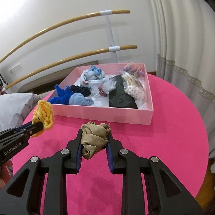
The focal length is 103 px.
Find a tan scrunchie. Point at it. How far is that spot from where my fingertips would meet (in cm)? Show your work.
Where the fingertips would meet: pixel (94, 135), depth ~ 12.9 cm
Tan scrunchie: pixel (95, 138), depth ~ 9.5 cm
Ahead = object depth - fingertip depth = 9.5 - 12.9 = -3.4 cm
Right of the fingertips ~ 0.0 cm
Down from the fingertips ~ -0.7 cm
Straight-line distance = sqrt(ahead**2 + right**2 + down**2) = sqrt((-3.4)**2 + 0.0**2 + (-0.7)**2) = 3.5 cm
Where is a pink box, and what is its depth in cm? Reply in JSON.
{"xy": [105, 114], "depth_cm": 22.3}
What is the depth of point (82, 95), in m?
0.268
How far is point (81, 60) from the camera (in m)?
1.452
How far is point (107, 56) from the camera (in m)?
1.379
